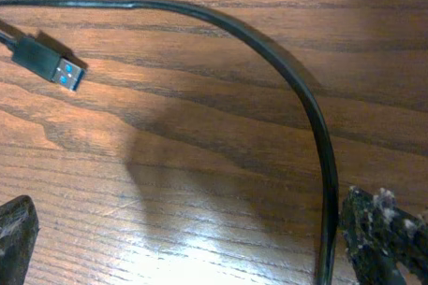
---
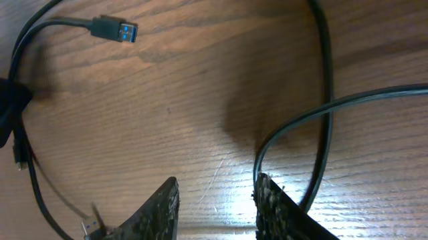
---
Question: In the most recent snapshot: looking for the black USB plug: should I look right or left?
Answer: Left.

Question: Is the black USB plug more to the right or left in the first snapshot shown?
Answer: Left.

